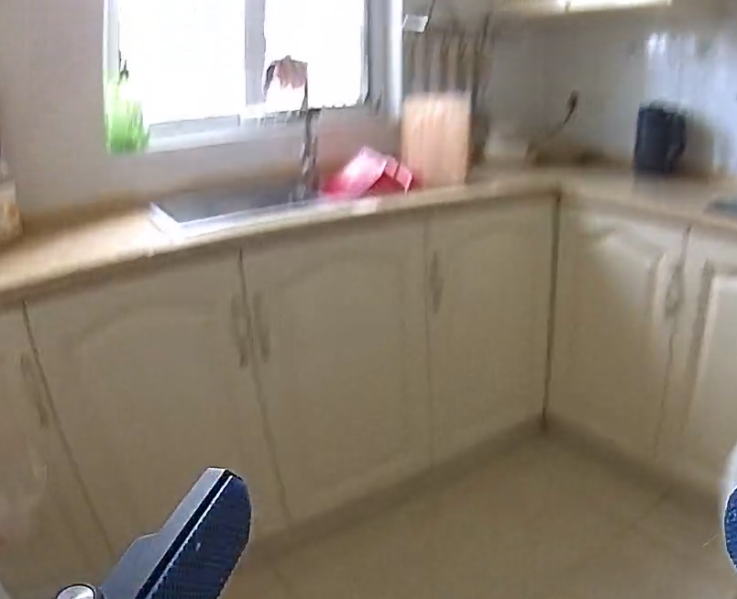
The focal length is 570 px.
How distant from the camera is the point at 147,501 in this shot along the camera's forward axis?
1130mm

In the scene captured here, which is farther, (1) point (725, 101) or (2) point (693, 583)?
(1) point (725, 101)

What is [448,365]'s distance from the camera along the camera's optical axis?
145.4cm

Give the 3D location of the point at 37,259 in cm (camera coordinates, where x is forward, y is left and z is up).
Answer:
(104.3, 66.4, 7.9)

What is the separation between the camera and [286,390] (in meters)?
1.237

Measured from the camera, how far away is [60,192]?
1.375m

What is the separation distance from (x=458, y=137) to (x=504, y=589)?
1.100m

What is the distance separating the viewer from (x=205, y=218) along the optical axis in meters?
1.243

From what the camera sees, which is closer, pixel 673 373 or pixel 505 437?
pixel 673 373

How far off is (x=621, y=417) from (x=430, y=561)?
62.7 centimetres

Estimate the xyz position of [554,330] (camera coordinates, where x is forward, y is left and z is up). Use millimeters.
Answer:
(1589, -511, -87)

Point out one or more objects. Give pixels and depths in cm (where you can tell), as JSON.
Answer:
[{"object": "sink", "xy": [236, 205]}, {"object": "tiled floor", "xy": [475, 555], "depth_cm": 129.0}]

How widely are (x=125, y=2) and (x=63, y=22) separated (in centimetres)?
22.8

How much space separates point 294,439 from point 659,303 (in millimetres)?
886

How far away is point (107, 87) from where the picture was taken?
1.385 m

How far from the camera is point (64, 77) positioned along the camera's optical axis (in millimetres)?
1312

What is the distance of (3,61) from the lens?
1.211m

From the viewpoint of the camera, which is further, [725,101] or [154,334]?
[725,101]
